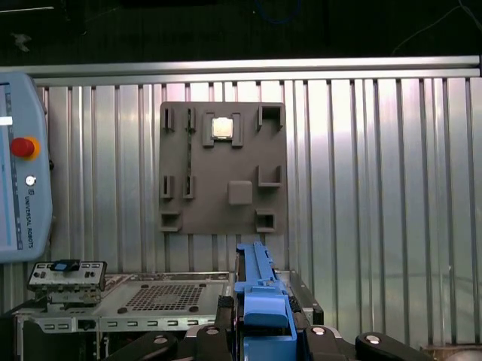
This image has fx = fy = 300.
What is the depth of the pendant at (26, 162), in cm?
46.5
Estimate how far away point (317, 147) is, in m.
0.500
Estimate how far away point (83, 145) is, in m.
0.497
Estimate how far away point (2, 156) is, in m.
0.455
